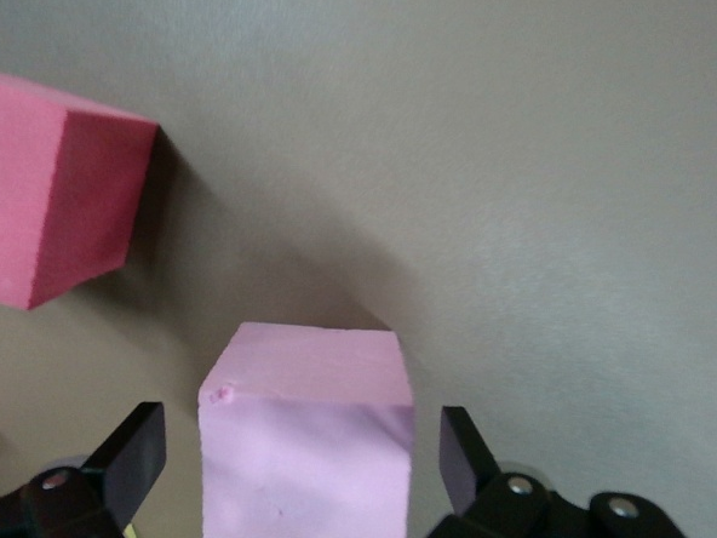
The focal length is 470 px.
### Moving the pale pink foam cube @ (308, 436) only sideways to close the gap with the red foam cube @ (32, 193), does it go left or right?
left

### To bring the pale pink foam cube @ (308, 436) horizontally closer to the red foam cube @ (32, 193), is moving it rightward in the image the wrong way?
yes

